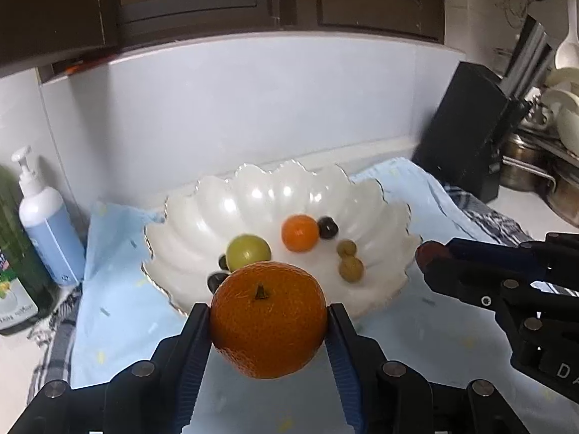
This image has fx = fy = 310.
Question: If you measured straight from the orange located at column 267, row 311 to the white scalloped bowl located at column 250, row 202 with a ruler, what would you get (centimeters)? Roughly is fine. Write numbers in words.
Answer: thirty-two centimetres

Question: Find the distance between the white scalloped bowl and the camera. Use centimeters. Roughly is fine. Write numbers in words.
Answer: forty-two centimetres

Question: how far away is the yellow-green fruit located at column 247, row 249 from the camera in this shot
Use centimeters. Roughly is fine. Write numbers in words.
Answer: thirty-one centimetres

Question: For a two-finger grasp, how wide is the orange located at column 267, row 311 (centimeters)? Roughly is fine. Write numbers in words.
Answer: four centimetres

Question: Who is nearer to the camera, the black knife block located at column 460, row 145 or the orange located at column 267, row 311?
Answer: the orange

